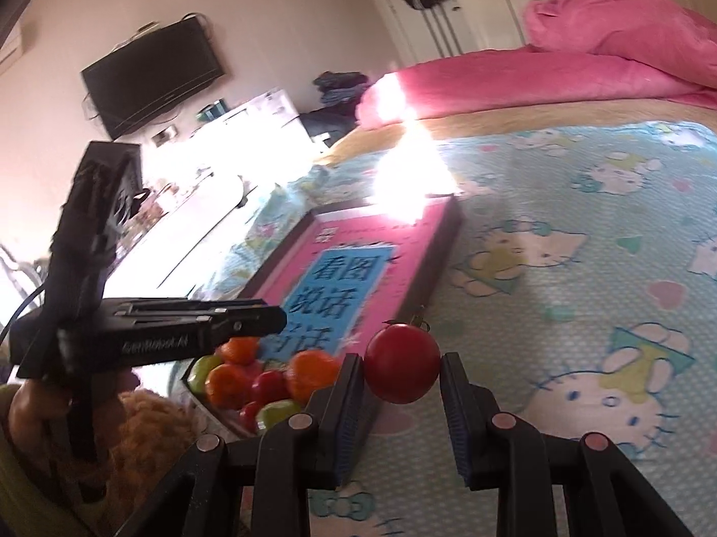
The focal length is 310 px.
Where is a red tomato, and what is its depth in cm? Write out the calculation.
Location: (402, 357)
Edges: (402, 324), (402, 404)
Span in pixels = 404 - 324 = 80 px
Real span: about 3.2 cm
Depth = focal length * real span / span in pixels = 310 * 3.2 / 80 = 12.4 cm
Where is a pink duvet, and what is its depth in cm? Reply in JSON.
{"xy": [597, 60], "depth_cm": 47.1}
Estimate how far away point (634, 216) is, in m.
0.235
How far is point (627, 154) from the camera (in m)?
0.306
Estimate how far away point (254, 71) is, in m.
1.501
